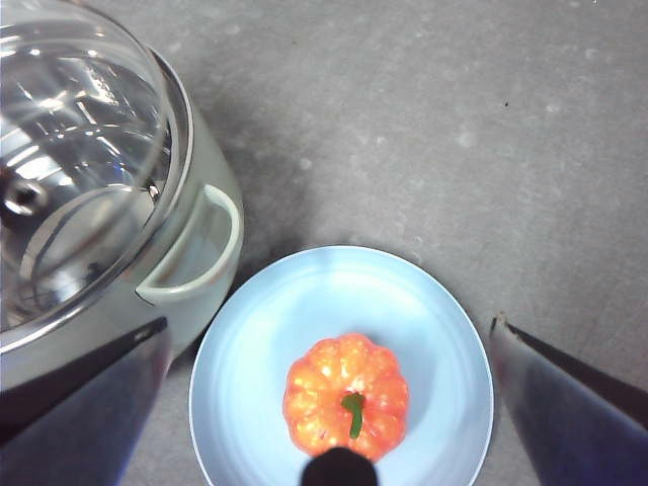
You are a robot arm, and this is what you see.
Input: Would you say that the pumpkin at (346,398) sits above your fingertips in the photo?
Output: No.
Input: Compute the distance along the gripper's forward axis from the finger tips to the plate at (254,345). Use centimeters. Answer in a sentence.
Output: Moving straight along its axis, the tool tip reaches the level of the plate at (254,345) after 17.5 centimeters.
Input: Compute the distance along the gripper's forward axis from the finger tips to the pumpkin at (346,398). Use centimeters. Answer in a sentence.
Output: Moving straight along its axis, the tool tip reaches the level of the pumpkin at (346,398) after 10.1 centimeters.
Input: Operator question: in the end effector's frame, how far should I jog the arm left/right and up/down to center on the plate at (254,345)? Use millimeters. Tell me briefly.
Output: Shift 57 millimeters to the left and 124 millimeters down.
